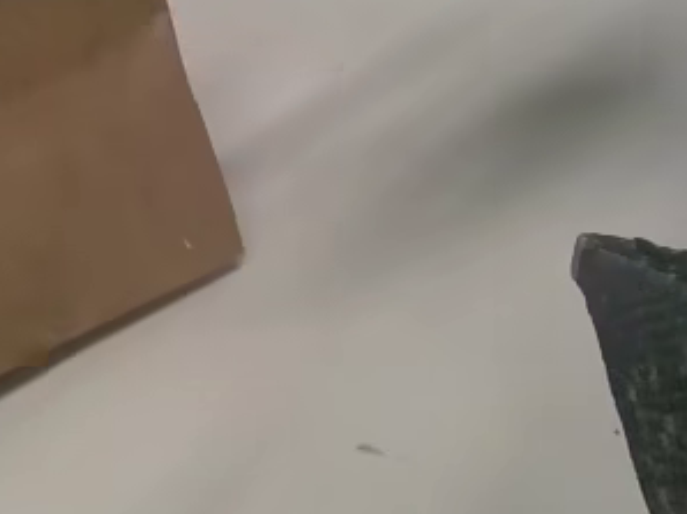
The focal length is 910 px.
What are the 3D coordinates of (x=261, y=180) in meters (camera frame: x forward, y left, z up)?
(0.317, 0.029, 0.026)

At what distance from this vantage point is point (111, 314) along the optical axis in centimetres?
26.3

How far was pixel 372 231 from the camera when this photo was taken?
301mm

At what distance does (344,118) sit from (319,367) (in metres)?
0.123

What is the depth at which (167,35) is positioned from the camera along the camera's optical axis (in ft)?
0.899

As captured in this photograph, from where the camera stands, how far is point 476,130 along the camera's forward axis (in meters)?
0.345

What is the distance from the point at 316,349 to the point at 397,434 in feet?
0.116

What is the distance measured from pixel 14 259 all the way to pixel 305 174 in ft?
0.371

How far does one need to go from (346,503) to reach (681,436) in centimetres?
14.4

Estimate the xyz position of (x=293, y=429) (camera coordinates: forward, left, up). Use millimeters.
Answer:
(240, 13, -44)

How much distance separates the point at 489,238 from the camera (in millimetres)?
301

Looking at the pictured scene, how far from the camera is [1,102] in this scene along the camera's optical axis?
0.238 m

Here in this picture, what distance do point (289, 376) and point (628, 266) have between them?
165 mm

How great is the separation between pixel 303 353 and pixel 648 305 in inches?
6.80

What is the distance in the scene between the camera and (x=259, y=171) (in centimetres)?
32.0

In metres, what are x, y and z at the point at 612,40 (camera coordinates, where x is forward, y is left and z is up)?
(0.398, -0.111, 0.092)

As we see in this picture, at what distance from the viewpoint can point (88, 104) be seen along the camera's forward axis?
0.257 metres

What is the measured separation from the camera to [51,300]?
25.1cm
